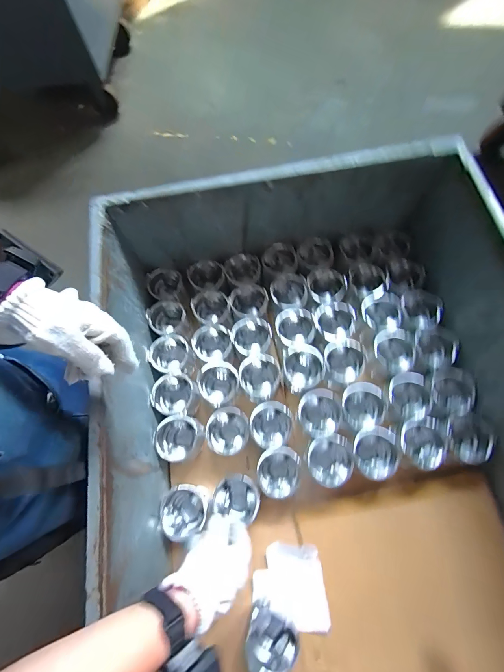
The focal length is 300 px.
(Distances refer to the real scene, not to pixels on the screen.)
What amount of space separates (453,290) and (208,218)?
567 millimetres

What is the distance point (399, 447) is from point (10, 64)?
2.577 metres

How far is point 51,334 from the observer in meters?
0.317

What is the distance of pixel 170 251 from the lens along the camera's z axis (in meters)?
0.740

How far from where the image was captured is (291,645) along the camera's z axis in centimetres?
52.4

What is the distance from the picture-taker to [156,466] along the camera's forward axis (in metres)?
0.614

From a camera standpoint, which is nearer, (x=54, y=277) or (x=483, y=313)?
(x=54, y=277)

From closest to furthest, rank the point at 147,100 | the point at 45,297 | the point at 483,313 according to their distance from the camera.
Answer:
the point at 45,297
the point at 483,313
the point at 147,100

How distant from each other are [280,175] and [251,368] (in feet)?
1.335

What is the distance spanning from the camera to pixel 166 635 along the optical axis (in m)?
0.297

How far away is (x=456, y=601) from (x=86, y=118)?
2547mm

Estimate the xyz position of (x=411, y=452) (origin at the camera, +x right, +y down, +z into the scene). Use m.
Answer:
(0.335, 0.245, 0.638)

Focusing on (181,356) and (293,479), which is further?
(181,356)

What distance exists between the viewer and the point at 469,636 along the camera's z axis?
1.812ft

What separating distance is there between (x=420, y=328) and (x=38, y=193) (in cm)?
236.6

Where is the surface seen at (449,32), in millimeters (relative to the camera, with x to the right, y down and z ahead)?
(966, -1488, 1488)

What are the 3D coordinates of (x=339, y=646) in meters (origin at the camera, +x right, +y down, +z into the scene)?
(0.165, 0.584, 0.571)

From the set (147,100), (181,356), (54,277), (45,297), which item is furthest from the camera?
(147,100)

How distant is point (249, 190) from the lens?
1.988ft

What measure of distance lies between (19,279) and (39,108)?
2176mm

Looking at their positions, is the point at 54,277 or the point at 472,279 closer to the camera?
the point at 54,277

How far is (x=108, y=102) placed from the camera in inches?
66.67

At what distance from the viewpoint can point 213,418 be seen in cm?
64.2
